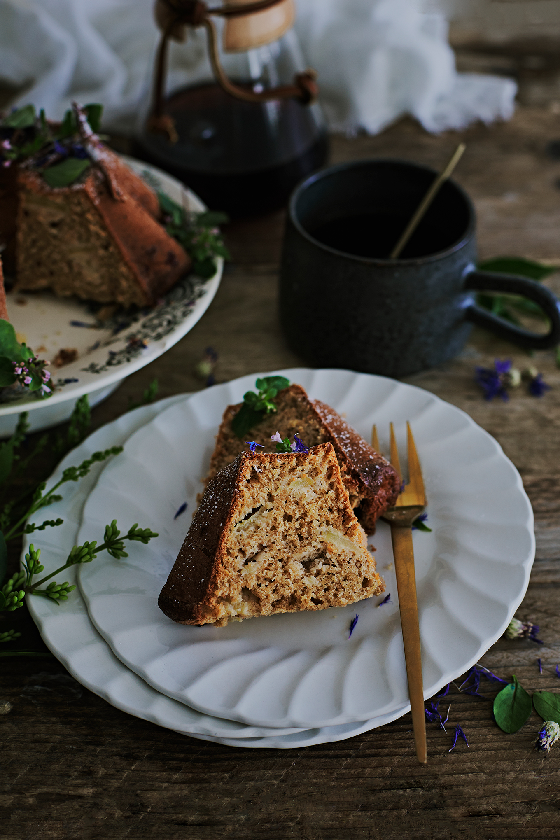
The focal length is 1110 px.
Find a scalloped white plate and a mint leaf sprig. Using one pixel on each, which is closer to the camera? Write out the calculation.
Scalloped white plate: pixel (313, 641), depth ~ 49.4 cm
Mint leaf sprig: pixel (196, 234), depth ~ 65.9 cm
Depths: 49.4 < 65.9
Closer: scalloped white plate
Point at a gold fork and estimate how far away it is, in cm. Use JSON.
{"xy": [406, 575], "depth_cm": 50.7}
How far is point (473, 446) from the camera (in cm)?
56.8
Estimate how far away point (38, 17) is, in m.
0.854
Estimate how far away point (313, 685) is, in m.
0.472
